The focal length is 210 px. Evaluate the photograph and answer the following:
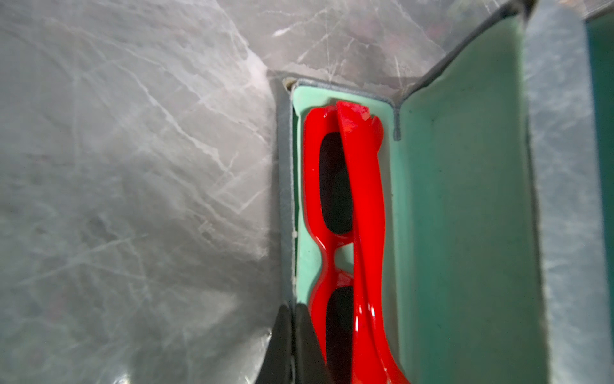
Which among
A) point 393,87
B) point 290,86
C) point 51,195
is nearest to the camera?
point 51,195

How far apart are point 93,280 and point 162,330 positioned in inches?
1.19

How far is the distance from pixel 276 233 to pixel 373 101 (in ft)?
0.28

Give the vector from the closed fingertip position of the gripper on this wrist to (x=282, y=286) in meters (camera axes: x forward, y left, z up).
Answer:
(0.010, 0.009, 0.007)

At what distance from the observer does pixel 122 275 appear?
8.1 centimetres

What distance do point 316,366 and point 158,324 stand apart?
65 millimetres

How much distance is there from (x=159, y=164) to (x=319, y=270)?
0.267ft

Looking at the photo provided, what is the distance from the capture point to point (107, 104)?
0.08 metres

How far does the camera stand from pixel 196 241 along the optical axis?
9.2 cm

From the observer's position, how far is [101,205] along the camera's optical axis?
0.262 feet

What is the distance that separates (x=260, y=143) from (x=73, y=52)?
0.244ft

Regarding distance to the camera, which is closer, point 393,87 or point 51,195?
point 51,195

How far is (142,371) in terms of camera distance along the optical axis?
82 mm

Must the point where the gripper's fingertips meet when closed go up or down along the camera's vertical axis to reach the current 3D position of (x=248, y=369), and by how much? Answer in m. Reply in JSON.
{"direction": "down", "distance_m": 0.025}

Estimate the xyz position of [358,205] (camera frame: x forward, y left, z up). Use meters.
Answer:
(0.096, -0.026, -0.006)

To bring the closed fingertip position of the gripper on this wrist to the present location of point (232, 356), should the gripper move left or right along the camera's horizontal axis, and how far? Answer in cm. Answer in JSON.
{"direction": "left", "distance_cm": 3.0}

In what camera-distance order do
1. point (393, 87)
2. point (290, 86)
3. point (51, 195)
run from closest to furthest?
1. point (51, 195)
2. point (290, 86)
3. point (393, 87)

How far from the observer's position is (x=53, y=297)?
2.89 inches

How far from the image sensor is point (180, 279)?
0.09 metres

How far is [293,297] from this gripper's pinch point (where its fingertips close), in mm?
8

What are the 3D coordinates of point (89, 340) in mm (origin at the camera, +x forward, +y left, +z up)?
(76, 75, -50)

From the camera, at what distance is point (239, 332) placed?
0.315ft

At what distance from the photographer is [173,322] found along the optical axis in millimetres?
87

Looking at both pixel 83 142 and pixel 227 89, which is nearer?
pixel 83 142

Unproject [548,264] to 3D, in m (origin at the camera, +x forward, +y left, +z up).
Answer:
(0.062, -0.072, -0.020)

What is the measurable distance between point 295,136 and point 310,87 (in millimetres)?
25

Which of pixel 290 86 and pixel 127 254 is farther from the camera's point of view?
pixel 290 86
